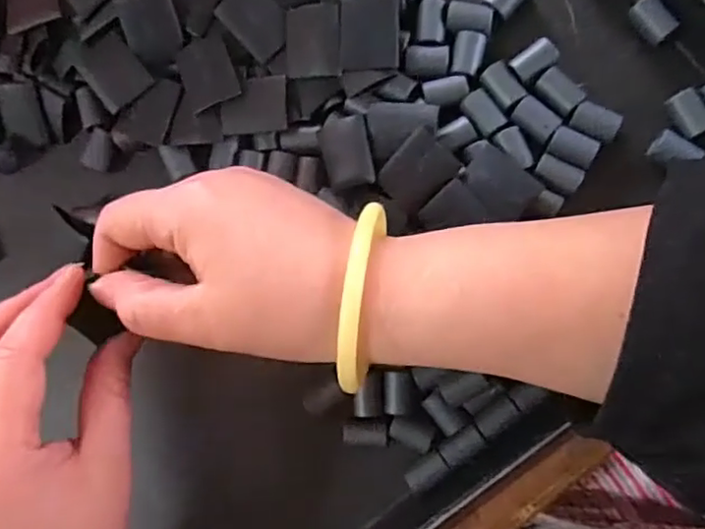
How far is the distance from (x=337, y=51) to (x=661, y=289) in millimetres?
171

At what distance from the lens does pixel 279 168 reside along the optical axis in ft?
0.98

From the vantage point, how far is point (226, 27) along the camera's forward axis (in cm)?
29.3

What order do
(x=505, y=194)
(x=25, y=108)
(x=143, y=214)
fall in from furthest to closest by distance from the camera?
(x=25, y=108)
(x=505, y=194)
(x=143, y=214)

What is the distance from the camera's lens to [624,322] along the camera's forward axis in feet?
0.64

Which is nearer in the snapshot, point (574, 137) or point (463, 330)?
point (463, 330)

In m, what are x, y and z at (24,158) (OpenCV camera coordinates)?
(-0.166, -0.054, 0.330)

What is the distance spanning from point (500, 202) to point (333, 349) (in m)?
0.10

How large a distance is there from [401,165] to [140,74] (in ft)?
0.42

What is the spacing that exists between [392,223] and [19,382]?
157 millimetres

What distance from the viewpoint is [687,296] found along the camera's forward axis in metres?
0.19

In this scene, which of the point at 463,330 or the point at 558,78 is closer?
the point at 463,330

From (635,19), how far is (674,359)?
160 mm

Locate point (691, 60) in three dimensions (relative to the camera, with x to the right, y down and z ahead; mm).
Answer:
(150, -90, 276)

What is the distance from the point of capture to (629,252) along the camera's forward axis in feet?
0.67

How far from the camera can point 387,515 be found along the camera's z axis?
0.29 meters

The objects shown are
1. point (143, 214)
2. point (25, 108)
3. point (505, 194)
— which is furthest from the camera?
point (25, 108)

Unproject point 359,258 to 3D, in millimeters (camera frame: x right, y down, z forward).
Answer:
(3, -2, 212)

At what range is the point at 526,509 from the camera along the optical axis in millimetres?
299

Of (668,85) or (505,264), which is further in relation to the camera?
(668,85)

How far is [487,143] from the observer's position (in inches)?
11.04

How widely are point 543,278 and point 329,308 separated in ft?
0.23

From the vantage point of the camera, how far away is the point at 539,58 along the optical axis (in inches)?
10.96
